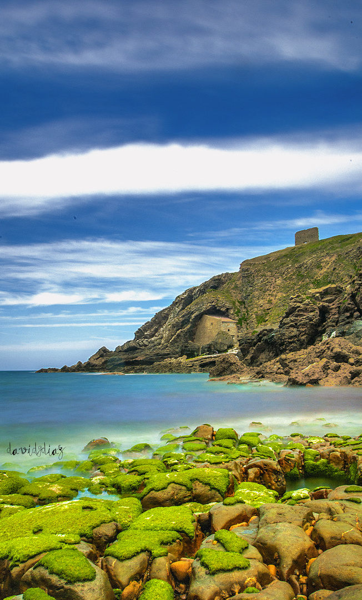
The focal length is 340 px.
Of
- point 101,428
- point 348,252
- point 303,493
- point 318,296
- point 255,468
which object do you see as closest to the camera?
point 303,493

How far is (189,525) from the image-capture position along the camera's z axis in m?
6.87

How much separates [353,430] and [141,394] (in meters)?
30.2

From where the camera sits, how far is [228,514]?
23.5ft

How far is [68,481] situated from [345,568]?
316 inches

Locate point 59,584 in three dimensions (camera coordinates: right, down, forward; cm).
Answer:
(-176, 411, 488)

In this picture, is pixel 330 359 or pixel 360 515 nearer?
pixel 360 515

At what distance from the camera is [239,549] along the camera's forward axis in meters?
5.70

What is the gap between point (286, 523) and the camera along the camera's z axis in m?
6.27

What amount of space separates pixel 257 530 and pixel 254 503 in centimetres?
201

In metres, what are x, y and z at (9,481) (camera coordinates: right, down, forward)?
(-5.11, 5.42, 10.06)

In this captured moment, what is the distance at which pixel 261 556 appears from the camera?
18.5 ft

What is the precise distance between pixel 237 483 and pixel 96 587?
18.9 ft

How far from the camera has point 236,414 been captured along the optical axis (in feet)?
79.0

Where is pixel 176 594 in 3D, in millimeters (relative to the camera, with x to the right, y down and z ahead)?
(-66, 4653, 5340)

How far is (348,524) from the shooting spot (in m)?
6.09

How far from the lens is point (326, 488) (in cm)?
870

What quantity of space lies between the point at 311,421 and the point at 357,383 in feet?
44.2

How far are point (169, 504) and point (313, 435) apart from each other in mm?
9738

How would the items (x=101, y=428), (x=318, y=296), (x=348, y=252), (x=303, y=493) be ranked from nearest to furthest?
(x=303, y=493), (x=101, y=428), (x=318, y=296), (x=348, y=252)

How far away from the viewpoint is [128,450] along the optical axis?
48.1ft

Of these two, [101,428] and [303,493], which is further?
[101,428]

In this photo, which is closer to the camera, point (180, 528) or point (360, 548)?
point (360, 548)
